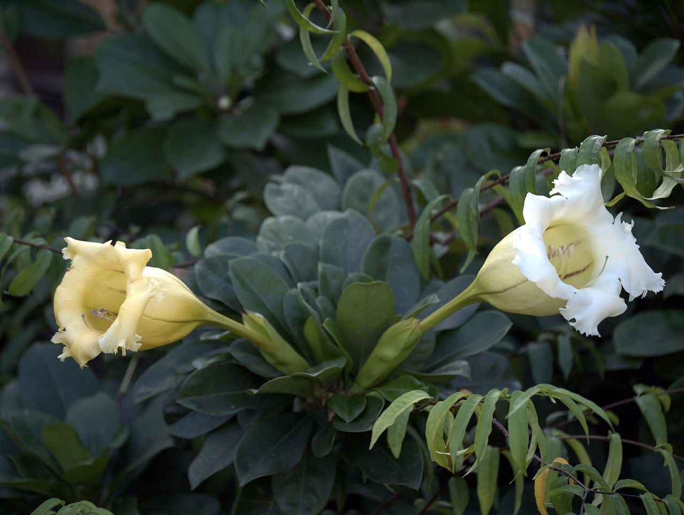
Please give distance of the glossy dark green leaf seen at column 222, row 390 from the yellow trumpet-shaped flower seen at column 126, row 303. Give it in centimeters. 20.6 centimeters
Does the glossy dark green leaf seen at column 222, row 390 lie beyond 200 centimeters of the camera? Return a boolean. false
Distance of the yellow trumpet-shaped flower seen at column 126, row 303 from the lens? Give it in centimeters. 78.2 centimeters
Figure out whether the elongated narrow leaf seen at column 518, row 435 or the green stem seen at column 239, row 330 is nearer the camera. the elongated narrow leaf
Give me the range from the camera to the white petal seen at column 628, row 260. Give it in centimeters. 79.9 centimeters
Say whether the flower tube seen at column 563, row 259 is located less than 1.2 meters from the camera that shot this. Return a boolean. true
